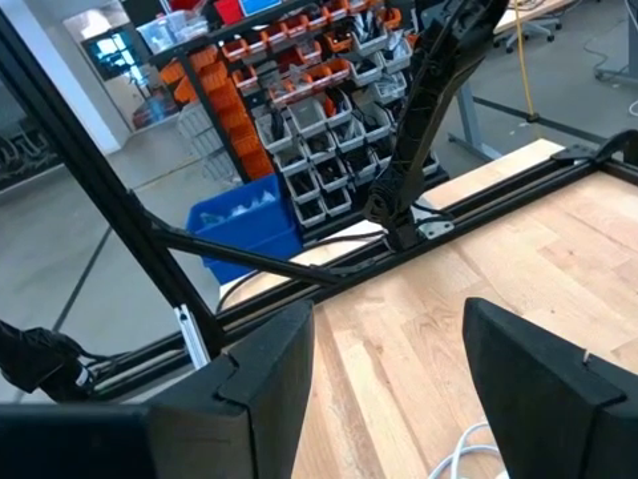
Looking through the camera, the surface at (441, 308) is about 0.60 meters away.
When the surface at (5, 216) and the surface at (558, 365) are compared by camera distance, the farther is the surface at (5, 216).
The estimated depth of the surface at (334, 36) from the camera is 2.13 meters.
The estimated depth of the surface at (356, 135) from the camera is 2.27 meters.
The surface at (505, 89) is at a depth of 3.36 meters.
The camera is separated from the surface at (241, 172) by 2.72 meters.
